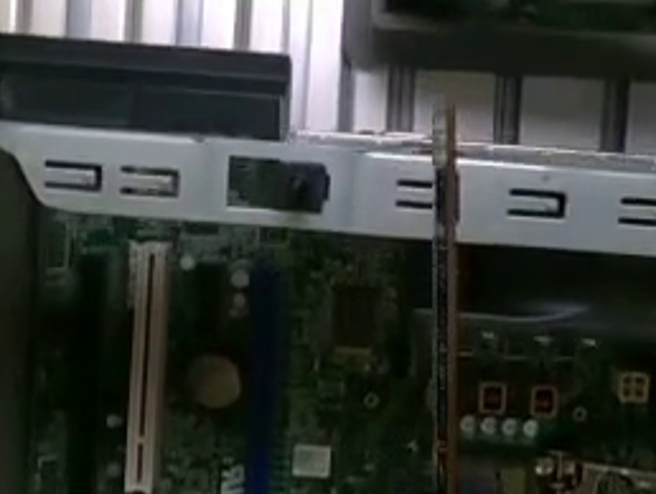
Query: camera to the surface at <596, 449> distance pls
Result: ~0.361 metres
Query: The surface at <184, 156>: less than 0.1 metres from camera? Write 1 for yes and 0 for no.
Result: 0
